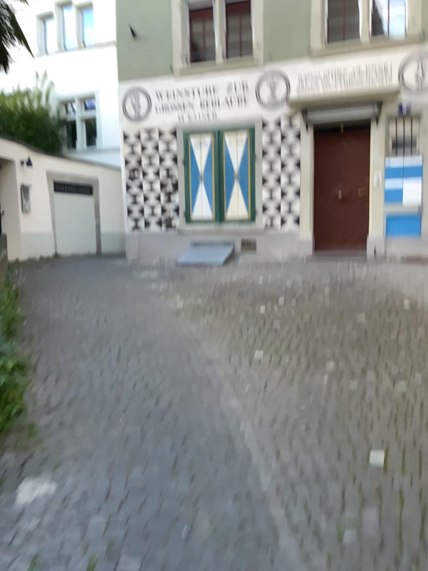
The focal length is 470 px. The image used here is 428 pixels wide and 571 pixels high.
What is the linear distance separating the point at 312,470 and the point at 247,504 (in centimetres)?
41

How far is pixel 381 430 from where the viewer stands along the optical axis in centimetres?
260

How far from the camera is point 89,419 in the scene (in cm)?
275

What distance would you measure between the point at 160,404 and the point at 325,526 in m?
1.36

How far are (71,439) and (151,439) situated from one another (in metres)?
0.42

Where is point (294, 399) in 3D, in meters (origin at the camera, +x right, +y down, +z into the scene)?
(0.52, 0.77, 3.06)

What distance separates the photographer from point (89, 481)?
7.05 feet

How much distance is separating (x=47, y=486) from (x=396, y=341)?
3.01 meters

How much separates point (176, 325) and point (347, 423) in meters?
2.46

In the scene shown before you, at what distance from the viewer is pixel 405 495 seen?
6.75ft

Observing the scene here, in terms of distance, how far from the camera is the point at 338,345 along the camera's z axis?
399 centimetres

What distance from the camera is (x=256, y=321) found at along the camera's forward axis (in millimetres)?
4906

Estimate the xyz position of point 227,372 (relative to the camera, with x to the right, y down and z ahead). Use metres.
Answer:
(0.11, 0.70, 3.57)

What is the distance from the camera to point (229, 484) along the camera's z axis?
2191mm

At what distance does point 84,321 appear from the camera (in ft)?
16.1

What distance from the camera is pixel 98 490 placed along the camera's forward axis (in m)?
2.09

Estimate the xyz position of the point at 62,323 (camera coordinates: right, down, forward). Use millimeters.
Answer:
(-1516, 445, 4777)

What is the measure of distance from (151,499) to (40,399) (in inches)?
49.0
